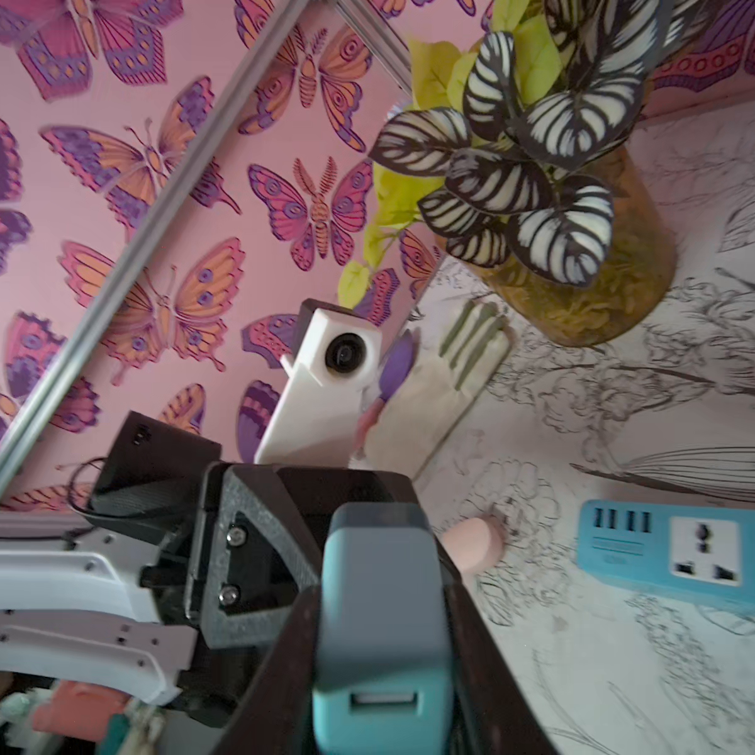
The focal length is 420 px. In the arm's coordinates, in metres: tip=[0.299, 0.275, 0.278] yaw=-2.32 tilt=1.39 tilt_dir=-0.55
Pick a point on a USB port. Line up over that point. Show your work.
USB port: at (379, 699)
Where the gripper would land: (384, 612)
Gap right in the image ~ 0.009 m
Gap up in the image ~ -0.018 m
Image right, in the arm's axes = (cos(yaw), sin(yaw)) = (cos(-2.32), sin(-2.32)) = (-0.681, -0.732)
Image up, in the arm's axes = (-sin(yaw), cos(yaw)) = (0.732, -0.681)
Move = gap right * image right + gap up * image up = 0.009 * (-0.681, -0.732) + (-0.018) * (0.732, -0.681) = (-0.019, 0.006) m
Target = tip + move = (0.299, 0.275) + (-0.019, 0.006) = (0.280, 0.281) m
Distance to move = sqrt((-0.019)**2 + 0.006**2) = 0.01992 m
Lined up before moving (within 0.02 m)? 0.01992 < 0.02, so yes
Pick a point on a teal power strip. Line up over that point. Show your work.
Teal power strip: at (750, 575)
Where the gripper would land: (384, 612)
Gap right in the image ~ 0.041 m
Gap up in the image ~ 0.066 m
Image right, in the arm's axes = (cos(yaw), sin(yaw)) = (cos(-2.32), sin(-2.32)) = (-0.681, -0.732)
Image up, in the arm's axes = (-sin(yaw), cos(yaw)) = (0.732, -0.681)
Move = gap right * image right + gap up * image up = 0.041 * (-0.681, -0.732) + 0.066 * (0.732, -0.681) = (0.020, -0.075) m
Target = tip + move = (0.299, 0.275) + (0.020, -0.075) = (0.319, 0.200) m
Distance to move = sqrt(0.020**2 + (-0.075)**2) = 0.078 m
Lined up before moving (within 0.02 m)? 0.078 >= 0.02, so no
